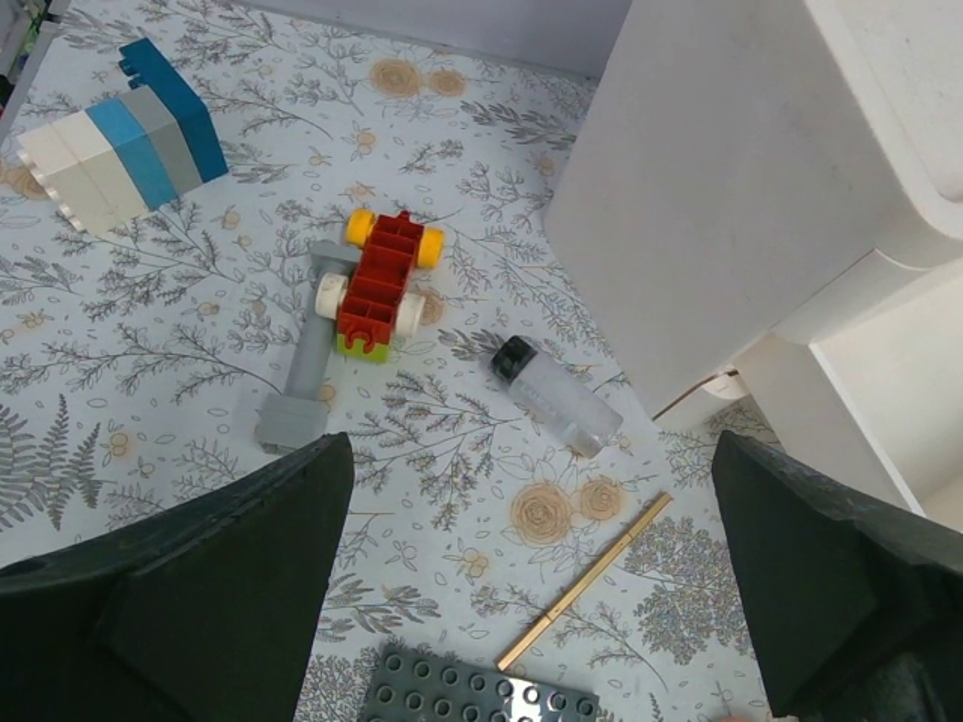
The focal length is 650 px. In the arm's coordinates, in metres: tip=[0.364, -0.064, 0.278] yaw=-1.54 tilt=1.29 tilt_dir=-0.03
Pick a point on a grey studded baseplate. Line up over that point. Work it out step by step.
Grey studded baseplate: at (429, 688)
Spot straight below the gripper: (435, 571)
Offset right in the picture ≈ 0.001 m
Offset up in the picture ≈ -0.063 m
Picture right, in the arm's axes = (cos(yaw), sin(yaw)) = (cos(-1.54), sin(-1.54)) = (0.031, -1.000)
Picture up, in the arm's axes = (-sin(yaw), cos(yaw)) = (1.000, 0.031)
Move = offset right · picture right + offset up · picture up = 0.001 · (0.031, -1.000) + (-0.063) · (1.000, 0.031) = (-0.063, -0.003) m
Goal = tip + move = (0.364, -0.064) + (-0.063, -0.003) = (0.301, -0.067) m
Distance to move = √((-0.063)² + (-0.003)²) = 0.063 m
Lined up already (within 0.02 m)? 0.063 ≥ 0.02, so no
